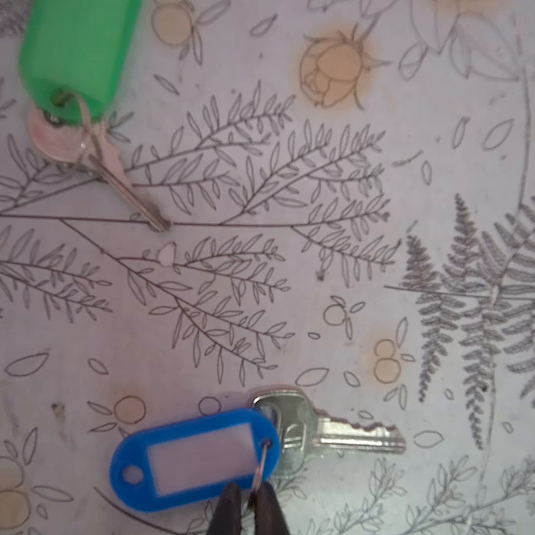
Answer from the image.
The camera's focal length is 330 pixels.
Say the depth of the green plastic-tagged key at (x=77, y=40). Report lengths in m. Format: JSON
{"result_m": 0.082}
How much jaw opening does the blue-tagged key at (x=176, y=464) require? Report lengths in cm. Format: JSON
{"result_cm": 2.3}
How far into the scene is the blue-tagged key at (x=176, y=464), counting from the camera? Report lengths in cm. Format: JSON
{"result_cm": 9.5}
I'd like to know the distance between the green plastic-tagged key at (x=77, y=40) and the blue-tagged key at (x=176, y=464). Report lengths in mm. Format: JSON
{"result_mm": 107}
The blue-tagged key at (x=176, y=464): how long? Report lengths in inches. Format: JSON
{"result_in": 1.9}
